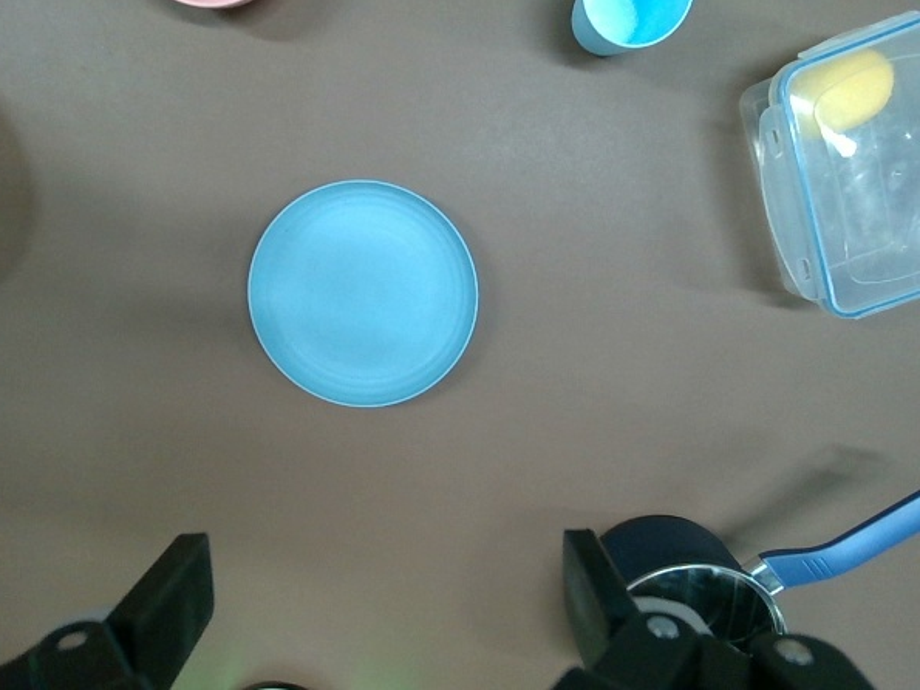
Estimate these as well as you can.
* **in-hand camera vertical offset from the gripper axis to the blue plate at (x=361, y=283):** up: 49 mm
* **end effector lateral offset to the blue plate at (x=361, y=283):** left: 46 mm
* **the blue plate at (x=361, y=283) z-depth:** 536 mm
